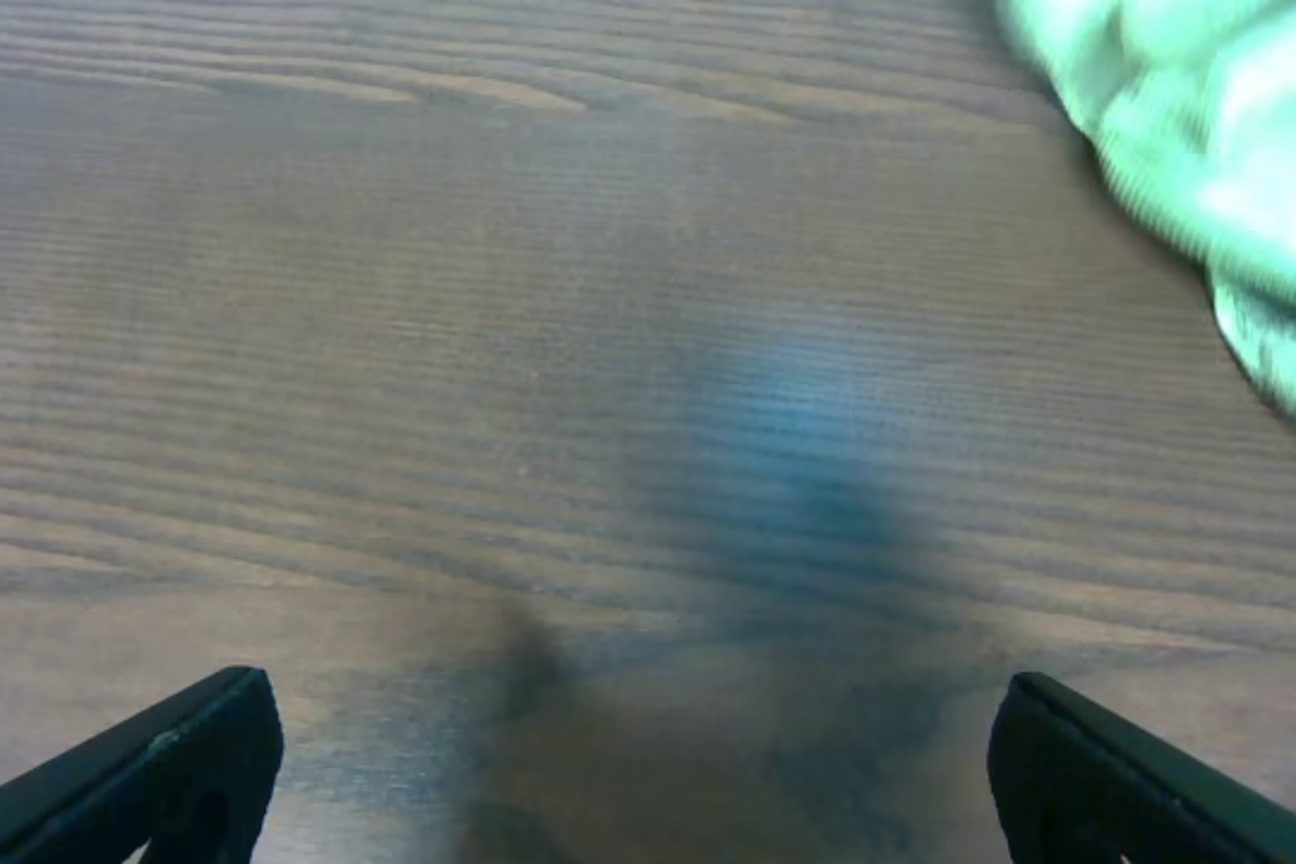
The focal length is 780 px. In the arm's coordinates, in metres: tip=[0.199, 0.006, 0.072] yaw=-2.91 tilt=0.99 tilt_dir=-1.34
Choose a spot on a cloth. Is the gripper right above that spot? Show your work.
Cloth: at (1222, 166)
Going straight down, the gripper lands at: (618, 789)
Offset right in the picture ≈ 0.195 m
Offset up in the picture ≈ 0.185 m
Picture right, in the arm's axes = (cos(yaw), sin(yaw)) = (cos(-2.91), sin(-2.91)) = (-0.973, -0.230)
Picture up, in the arm's axes = (-sin(yaw), cos(yaw)) = (0.230, -0.973)
Move = offset right × picture right + offset up × picture up = 0.195 × (-0.973, -0.230) + 0.185 × (0.230, -0.973) = (-0.147, -0.225) m
Goal = tip + move = (0.199, 0.006) + (-0.147, -0.225) = (0.052, -0.219) m
Length of the move = √((-0.147)² + (-0.225)²) = 0.269 m
Lined up (within 0.02 m)? 0.269 ≥ 0.02, so no
